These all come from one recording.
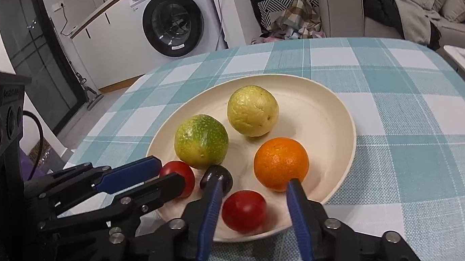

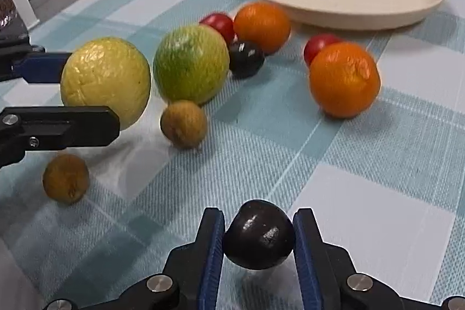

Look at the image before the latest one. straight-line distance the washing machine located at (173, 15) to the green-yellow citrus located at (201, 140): 136.9 cm
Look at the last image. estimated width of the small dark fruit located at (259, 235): 2.3 cm
